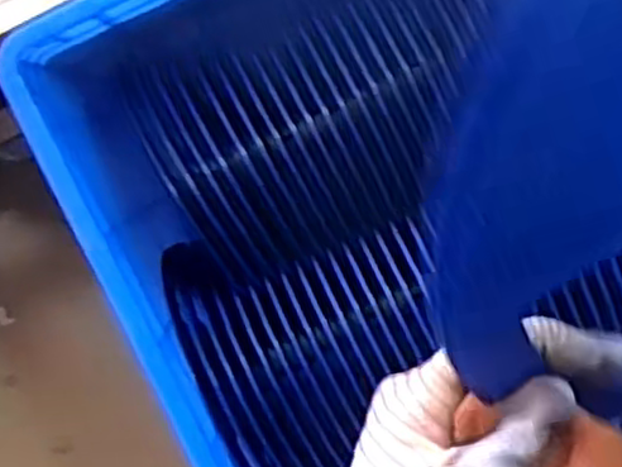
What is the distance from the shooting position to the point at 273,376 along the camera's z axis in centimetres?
86.5

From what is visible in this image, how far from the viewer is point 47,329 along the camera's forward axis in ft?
4.280

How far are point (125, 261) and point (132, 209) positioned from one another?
19.2cm

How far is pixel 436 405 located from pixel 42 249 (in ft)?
3.467

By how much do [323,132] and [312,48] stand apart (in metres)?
0.082

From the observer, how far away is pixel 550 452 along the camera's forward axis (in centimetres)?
35.9

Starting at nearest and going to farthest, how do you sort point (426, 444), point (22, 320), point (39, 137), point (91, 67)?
point (426, 444) < point (39, 137) < point (91, 67) < point (22, 320)

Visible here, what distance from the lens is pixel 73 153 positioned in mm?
783

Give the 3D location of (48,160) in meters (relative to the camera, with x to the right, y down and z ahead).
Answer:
(-0.223, -0.063, 0.757)

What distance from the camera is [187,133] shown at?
824mm

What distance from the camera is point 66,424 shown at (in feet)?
4.240

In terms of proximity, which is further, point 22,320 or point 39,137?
point 22,320

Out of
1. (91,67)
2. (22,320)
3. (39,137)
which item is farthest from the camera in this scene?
(22,320)

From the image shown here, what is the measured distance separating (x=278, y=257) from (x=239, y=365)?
0.110 m

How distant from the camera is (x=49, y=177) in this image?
2.478 feet

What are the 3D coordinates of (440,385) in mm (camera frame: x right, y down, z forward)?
(51, 60, 352)

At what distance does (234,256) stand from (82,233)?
0.153 metres

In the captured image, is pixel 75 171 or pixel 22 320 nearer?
pixel 75 171

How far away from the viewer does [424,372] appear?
1.164 feet

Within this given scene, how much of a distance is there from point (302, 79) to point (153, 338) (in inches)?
10.89

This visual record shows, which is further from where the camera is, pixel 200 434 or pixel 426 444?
pixel 200 434

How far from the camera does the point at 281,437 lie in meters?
0.862

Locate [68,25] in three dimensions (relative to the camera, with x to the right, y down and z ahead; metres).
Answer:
(-0.210, -0.180, 0.768)
